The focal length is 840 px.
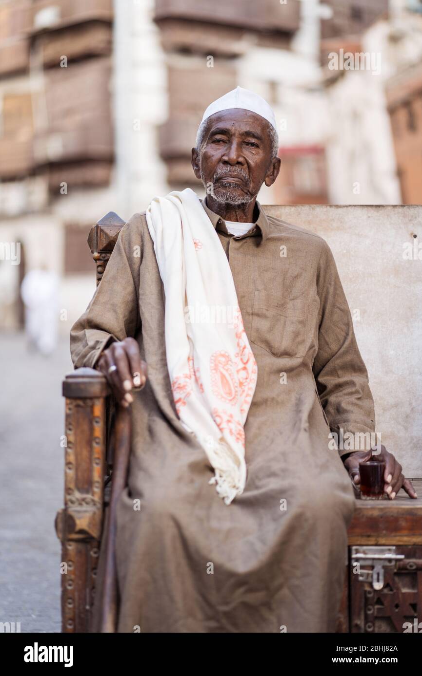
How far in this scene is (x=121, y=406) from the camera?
2.64 metres

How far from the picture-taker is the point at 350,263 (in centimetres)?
370

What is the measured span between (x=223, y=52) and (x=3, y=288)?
1011cm

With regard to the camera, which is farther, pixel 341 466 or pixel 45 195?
pixel 45 195

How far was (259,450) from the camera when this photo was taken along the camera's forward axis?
2746 mm

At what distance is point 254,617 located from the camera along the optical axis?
2426 mm

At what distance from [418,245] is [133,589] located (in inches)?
81.7

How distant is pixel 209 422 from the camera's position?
2689mm

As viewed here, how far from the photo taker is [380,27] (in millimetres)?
19657

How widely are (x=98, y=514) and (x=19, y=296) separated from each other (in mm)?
24428

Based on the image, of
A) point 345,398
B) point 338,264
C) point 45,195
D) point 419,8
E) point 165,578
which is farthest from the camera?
point 45,195

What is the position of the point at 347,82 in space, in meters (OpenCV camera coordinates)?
(3.34, -6.28, 20.53)

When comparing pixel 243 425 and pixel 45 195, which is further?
pixel 45 195

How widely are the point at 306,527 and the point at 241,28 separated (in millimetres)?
21213

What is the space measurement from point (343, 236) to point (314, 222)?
0.15 m

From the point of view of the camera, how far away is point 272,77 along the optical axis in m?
21.9

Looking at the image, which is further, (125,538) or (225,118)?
(225,118)

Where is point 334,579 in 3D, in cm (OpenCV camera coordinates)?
(36, 71, 246)

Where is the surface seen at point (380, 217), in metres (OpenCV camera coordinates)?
(0.75, -0.53, 3.69)

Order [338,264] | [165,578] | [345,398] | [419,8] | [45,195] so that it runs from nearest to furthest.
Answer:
1. [165,578]
2. [345,398]
3. [338,264]
4. [419,8]
5. [45,195]

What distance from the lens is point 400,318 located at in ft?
12.1

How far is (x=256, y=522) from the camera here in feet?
8.11

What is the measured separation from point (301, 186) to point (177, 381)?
1882 cm
